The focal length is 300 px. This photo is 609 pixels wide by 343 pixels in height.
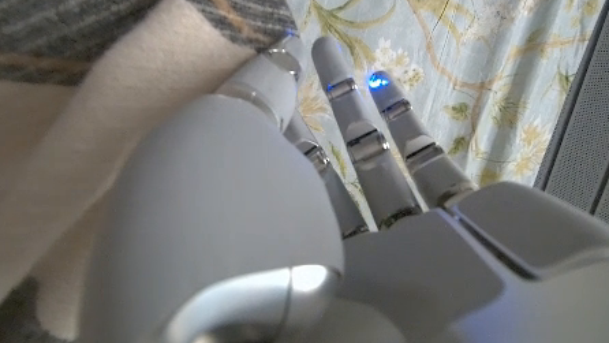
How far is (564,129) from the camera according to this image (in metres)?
1.134

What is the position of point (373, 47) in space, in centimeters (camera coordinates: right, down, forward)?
(9.5, -15.5, 40.0)

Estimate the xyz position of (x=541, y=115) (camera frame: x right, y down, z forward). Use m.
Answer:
(0.393, -0.085, 0.472)

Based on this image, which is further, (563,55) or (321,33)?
(563,55)

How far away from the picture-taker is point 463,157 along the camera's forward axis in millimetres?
472

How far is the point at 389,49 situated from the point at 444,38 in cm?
8.4

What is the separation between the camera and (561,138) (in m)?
1.143

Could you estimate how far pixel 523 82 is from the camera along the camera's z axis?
1.469 feet

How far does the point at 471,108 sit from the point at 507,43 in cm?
9.9

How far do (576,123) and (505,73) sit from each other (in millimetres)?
986

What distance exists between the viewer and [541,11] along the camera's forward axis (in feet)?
1.371

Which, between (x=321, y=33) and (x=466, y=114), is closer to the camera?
(x=321, y=33)

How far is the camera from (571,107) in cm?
110.6

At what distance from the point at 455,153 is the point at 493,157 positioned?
7.3cm

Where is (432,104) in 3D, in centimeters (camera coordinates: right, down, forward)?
(19.2, -9.2, 43.8)

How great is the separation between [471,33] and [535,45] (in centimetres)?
11.4

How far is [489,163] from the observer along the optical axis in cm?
48.3

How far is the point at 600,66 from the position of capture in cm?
101.1

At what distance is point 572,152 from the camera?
110.1 cm

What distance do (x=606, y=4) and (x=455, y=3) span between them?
1117 millimetres
